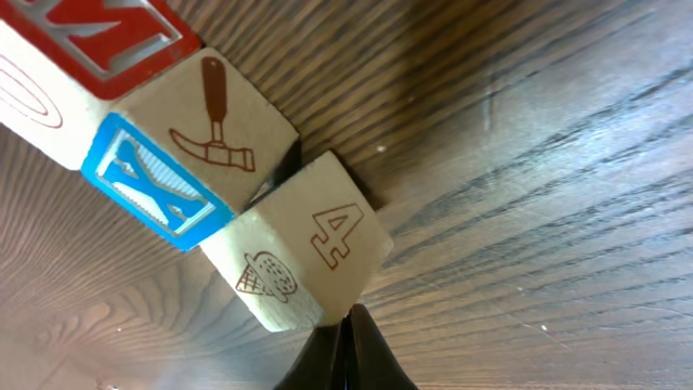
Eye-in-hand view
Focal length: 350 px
If you sort the tan block at 299,254 and the blue-sided block at 128,168 by x ascending, which is at index 0, the tan block at 299,254 or the blue-sided block at 128,168? Answer: The blue-sided block
Which side of the blue-sided block at 128,168, left or right in the camera view, faces away from the tan block at 299,254? Answer: Left
A horizontal line sweeps up the photo from the bottom edge. Which of the blue-sided block at 128,168 or the tan block at 299,254 does it touch first? Answer: The tan block
